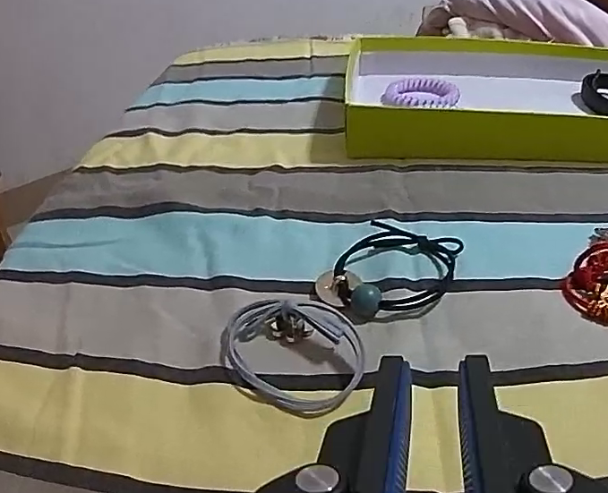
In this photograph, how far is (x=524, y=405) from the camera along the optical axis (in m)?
0.181

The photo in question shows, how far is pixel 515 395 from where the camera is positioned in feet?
0.610

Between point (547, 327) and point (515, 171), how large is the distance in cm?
12.8

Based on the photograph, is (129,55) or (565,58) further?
(129,55)

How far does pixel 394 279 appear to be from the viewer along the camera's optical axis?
0.243 meters

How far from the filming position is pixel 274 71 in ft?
1.538

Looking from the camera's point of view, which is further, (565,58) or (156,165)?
(565,58)

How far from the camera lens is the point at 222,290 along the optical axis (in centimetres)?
24.7

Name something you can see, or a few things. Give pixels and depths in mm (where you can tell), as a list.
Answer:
- green box (535,140): 307 mm
- striped cloth (535,409)
- grey hair tie (290,351)

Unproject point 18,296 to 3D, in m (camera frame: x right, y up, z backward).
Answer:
(-0.148, -0.026, -0.253)

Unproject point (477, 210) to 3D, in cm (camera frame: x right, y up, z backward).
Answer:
(9.1, 1.9, -27.9)

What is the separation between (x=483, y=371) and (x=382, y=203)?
7.43 inches

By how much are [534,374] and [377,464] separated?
0.134 metres

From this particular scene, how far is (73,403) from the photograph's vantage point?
19.9 cm

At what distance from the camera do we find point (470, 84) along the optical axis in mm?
420

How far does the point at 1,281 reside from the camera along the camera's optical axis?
26.4 centimetres

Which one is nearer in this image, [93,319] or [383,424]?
[383,424]

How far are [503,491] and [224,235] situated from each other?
0.219 meters
